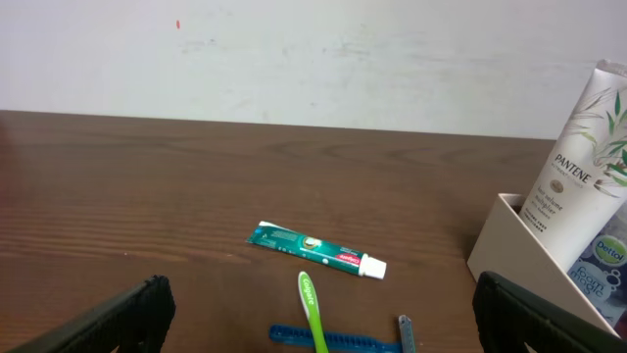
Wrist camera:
Let me check the distance from the spot at [352, 217] to the spot at [265, 196]. Measure in centimeters. Leave out the unit.
11.4
Of the spot at [211, 166] and the spot at [146, 229], which is a longer way from the camera?
spot at [211, 166]
Estimate how far from the lens the spot at [265, 196] is. Measure in centimeters. Leave out the unit.
41.3
Check: the spot at [60, 153] nearer than 70 cm to camera?
yes
